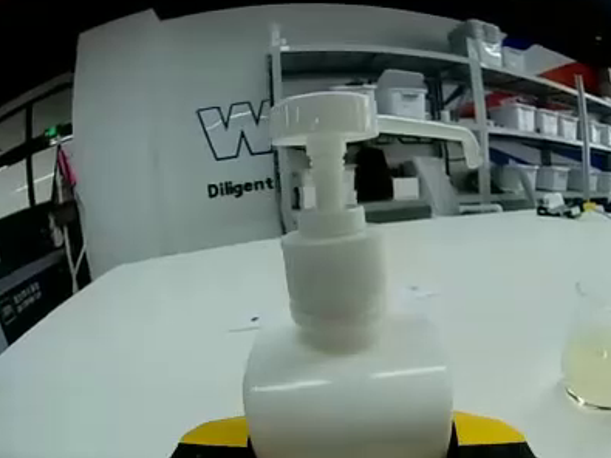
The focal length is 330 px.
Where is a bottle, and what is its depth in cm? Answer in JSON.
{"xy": [350, 381], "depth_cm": 8.0}
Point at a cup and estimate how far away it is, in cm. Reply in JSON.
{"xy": [597, 389], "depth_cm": 17.9}
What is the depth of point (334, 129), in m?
0.080
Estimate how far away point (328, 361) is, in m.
0.086
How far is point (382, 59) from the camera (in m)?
2.009
